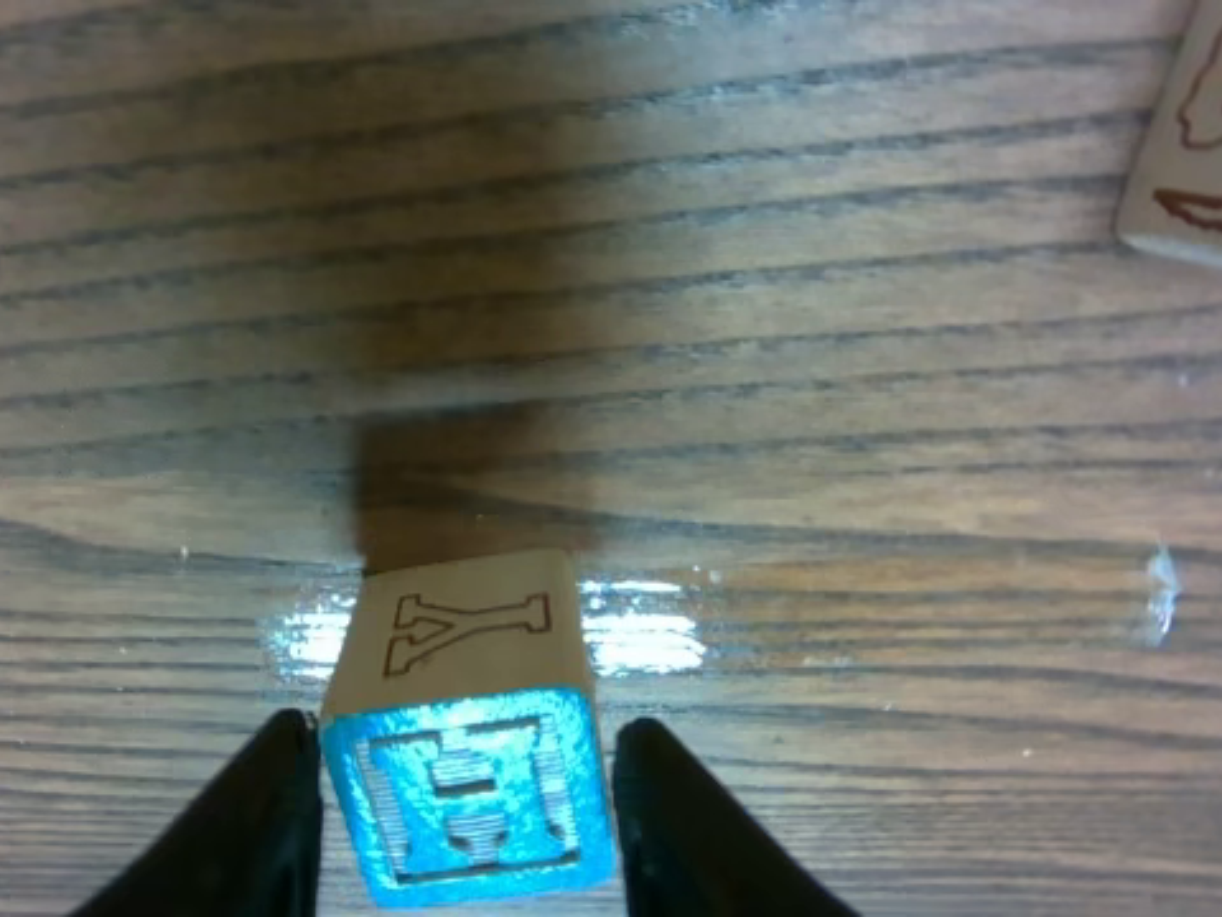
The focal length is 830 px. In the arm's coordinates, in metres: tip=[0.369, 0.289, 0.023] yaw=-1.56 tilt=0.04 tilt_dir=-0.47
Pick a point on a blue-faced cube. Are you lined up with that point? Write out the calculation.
Blue-faced cube: pixel (462, 747)
Where the gripper would land: (489, 759)
Error right in the picture ≈ -0.003 m
Error up in the picture ≈ 0.006 m
Picture right, in the arm's axes = (cos(yaw), sin(yaw)) = (cos(-1.56), sin(-1.56)) = (0.011, -1.000)
Picture up, in the arm's axes = (-sin(yaw), cos(yaw)) = (1.000, 0.011)
Move = error right × picture right + error up × picture up = -0.003 × (0.011, -1.000) + 0.006 × (1.000, 0.011) = (0.006, 0.003) m
New position = tip + move = (0.369, 0.289) + (0.006, 0.003) = (0.375, 0.292) m
Length of the move = √(0.006² + 0.003²) = 0.007 m
Lined up (within 0.02 m)? 0.007 < 0.02, so yes
